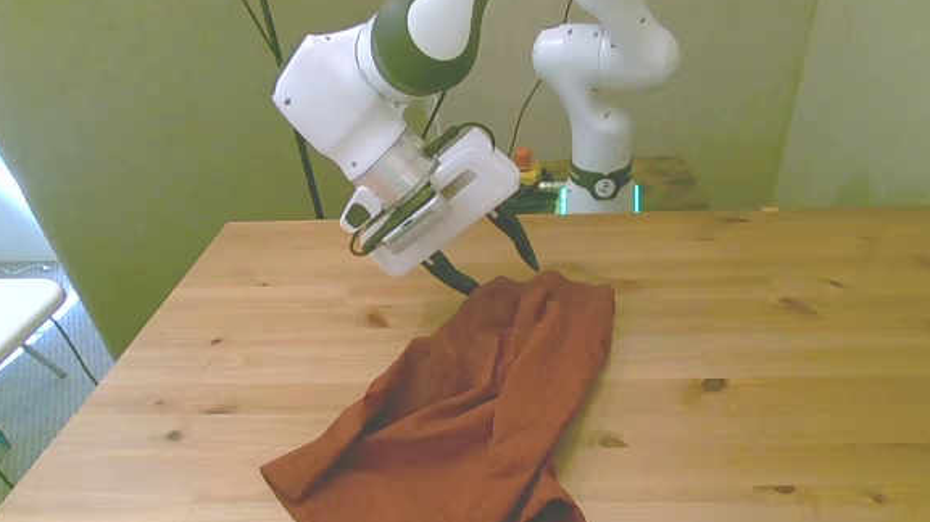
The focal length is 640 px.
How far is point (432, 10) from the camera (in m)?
0.573
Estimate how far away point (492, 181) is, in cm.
67.7
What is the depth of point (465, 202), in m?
0.694
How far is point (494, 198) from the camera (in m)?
0.689
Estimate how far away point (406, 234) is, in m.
0.722
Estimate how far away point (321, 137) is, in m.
0.636
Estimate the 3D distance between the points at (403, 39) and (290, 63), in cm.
12.2
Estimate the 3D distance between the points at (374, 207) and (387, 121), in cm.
9.2
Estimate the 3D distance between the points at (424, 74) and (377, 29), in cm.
5.7
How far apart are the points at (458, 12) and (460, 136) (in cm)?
12.6
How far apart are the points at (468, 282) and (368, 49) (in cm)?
29.3
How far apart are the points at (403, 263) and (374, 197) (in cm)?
10.2
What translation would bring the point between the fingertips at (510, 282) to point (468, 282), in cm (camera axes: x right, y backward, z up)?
-5.1, -0.3, 0.0
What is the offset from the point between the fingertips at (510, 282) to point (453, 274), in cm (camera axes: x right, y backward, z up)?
-6.7, 1.4, 1.0
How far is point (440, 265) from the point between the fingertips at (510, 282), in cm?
8.7
